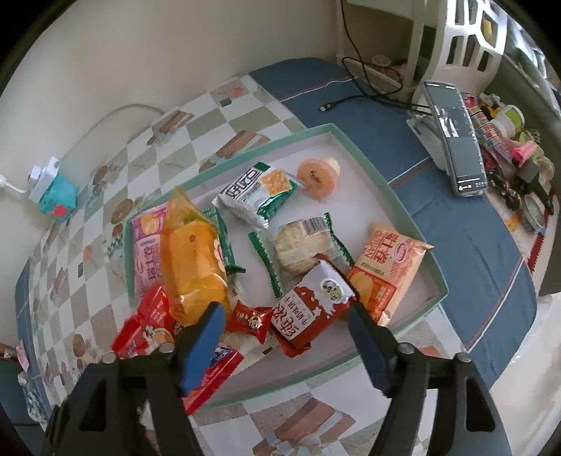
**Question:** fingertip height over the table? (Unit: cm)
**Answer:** I'd estimate 6.8 cm.

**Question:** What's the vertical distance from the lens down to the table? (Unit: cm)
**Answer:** The camera is at 20.2 cm.

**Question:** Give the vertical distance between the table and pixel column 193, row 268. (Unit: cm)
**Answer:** It's 7.4 cm up.

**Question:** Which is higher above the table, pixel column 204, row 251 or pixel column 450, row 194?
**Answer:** It's pixel column 204, row 251.

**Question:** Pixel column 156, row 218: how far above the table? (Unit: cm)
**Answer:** Its height is 3.3 cm.

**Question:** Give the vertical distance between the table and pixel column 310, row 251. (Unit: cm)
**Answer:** Its height is 2.5 cm.

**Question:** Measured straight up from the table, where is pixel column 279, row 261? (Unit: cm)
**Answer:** It's 2.0 cm up.

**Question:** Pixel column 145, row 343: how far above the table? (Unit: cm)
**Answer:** Its height is 8.0 cm.

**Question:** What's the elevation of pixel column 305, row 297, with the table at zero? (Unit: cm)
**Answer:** It's 3.9 cm up.

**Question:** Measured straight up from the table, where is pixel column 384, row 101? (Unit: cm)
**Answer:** Its height is 0.0 cm.

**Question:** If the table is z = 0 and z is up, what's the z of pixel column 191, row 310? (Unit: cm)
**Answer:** It's 7.1 cm up.

